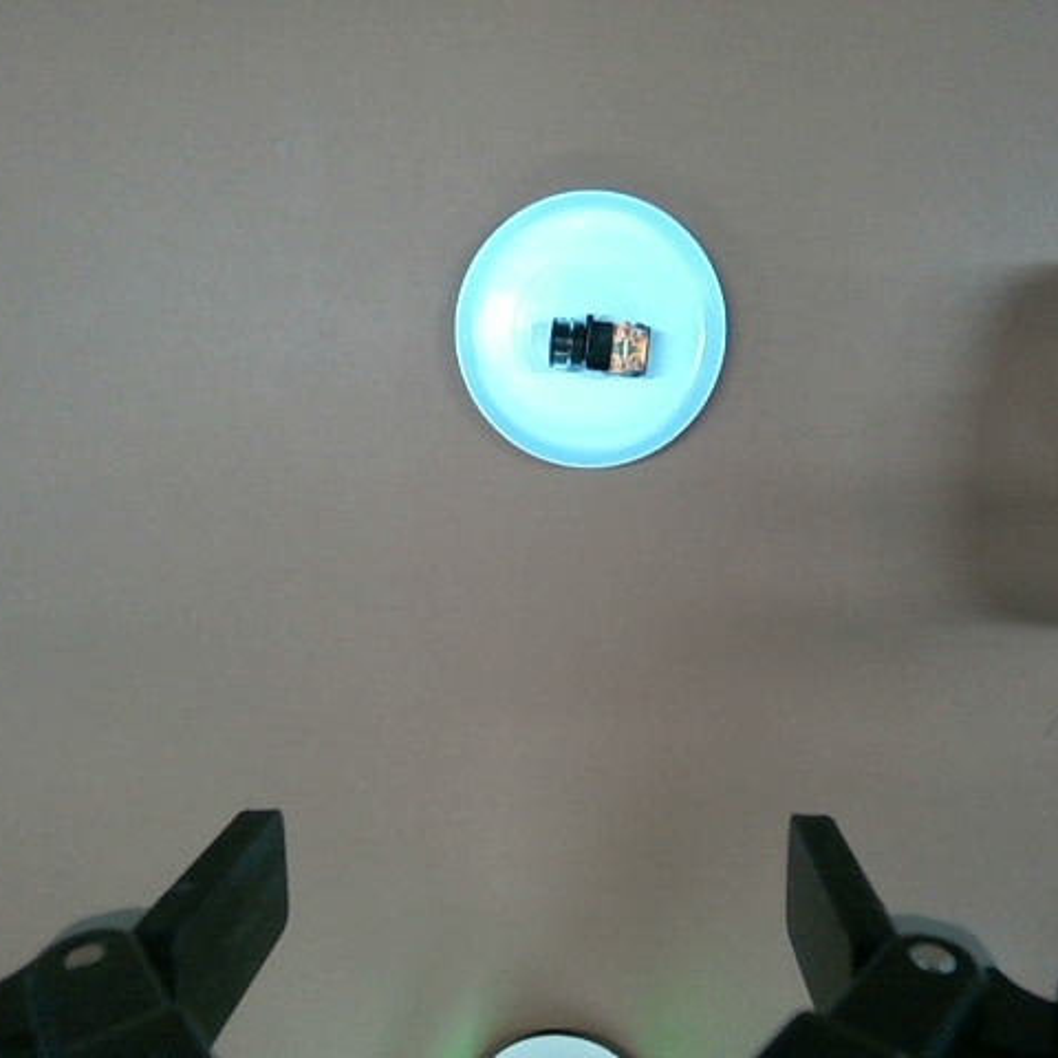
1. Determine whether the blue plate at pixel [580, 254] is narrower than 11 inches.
yep
